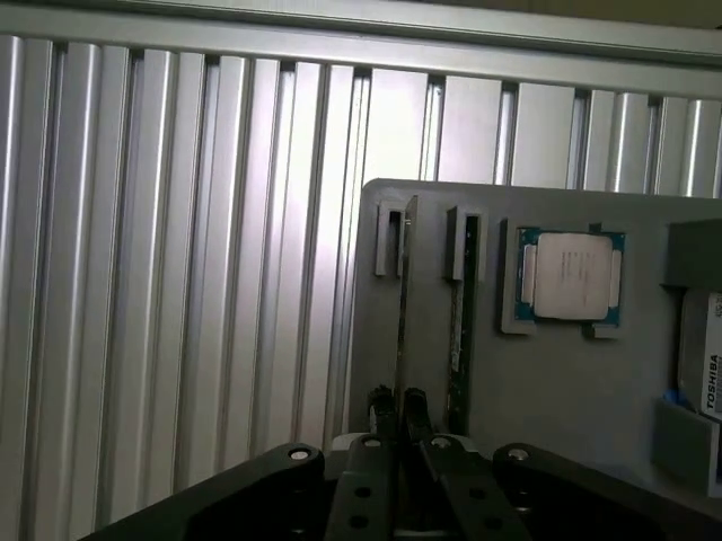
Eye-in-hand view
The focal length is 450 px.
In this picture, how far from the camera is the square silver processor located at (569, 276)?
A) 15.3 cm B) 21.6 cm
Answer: B
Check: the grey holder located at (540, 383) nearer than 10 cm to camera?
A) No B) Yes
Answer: A
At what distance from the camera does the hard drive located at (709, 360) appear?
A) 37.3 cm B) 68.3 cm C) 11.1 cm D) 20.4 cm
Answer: D
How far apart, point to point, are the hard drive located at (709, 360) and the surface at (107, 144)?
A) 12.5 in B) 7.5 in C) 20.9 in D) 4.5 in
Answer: A
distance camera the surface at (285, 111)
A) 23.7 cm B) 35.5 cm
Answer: A
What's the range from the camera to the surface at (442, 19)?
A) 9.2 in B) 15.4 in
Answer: A
